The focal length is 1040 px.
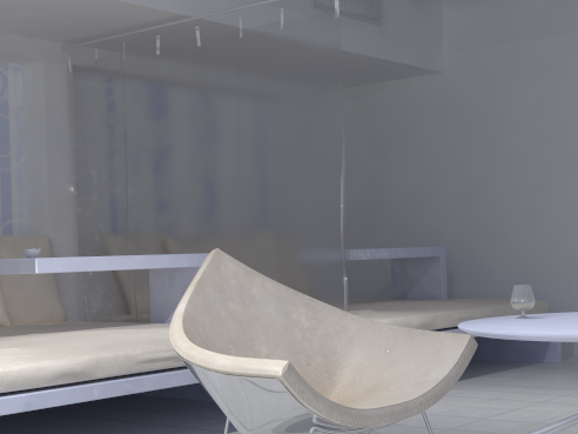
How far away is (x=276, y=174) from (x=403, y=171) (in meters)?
2.76

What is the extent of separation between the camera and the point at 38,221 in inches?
240

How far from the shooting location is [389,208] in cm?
778

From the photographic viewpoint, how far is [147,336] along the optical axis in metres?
4.37

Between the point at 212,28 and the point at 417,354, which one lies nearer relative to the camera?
the point at 417,354

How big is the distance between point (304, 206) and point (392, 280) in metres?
2.35

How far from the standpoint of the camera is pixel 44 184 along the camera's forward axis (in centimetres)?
606

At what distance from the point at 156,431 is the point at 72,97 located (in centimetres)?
242

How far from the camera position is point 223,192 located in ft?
17.5

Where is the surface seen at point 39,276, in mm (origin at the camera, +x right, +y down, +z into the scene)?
(-1365, 330, 5789)

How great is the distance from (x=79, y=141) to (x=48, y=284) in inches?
33.1

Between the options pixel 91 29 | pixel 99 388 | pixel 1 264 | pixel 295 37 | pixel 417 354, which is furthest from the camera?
pixel 91 29

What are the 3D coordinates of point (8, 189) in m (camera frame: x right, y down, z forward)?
(-1.60, -0.15, 6.08)

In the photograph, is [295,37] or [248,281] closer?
[248,281]

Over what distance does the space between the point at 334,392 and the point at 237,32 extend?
2.52 m

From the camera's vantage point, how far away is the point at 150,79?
5.68m

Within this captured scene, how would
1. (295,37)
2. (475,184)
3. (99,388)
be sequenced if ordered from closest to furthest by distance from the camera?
(99,388), (295,37), (475,184)

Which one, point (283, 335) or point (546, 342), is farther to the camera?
point (546, 342)

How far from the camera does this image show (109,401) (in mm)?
5425

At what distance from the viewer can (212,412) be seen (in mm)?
4914

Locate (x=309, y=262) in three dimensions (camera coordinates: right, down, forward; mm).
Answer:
(99, 218, 4939)

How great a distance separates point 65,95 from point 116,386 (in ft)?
9.30

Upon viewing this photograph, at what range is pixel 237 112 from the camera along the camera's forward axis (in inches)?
207
